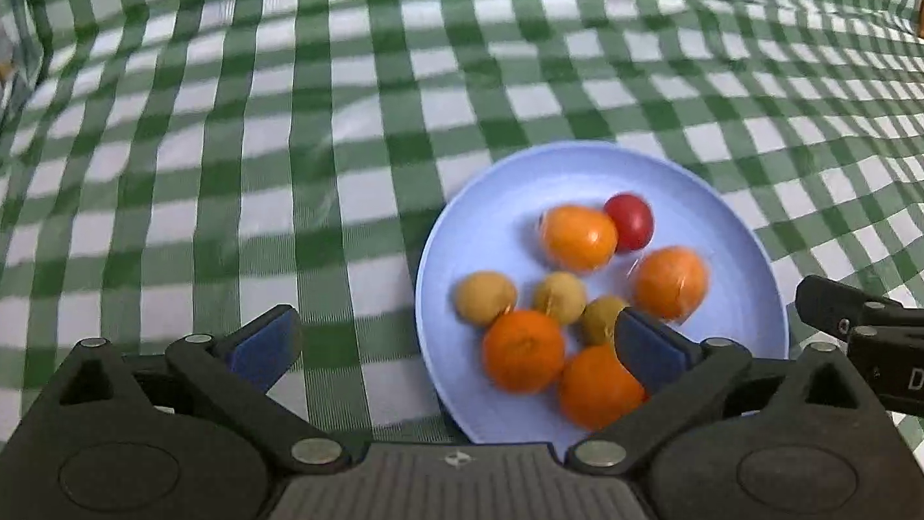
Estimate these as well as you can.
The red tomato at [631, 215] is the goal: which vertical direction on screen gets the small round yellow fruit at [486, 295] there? Up.
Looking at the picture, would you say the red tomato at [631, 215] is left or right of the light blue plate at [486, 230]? Right.
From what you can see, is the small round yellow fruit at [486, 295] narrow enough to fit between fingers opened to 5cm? Yes.
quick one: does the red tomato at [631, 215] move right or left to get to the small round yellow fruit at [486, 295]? Left.
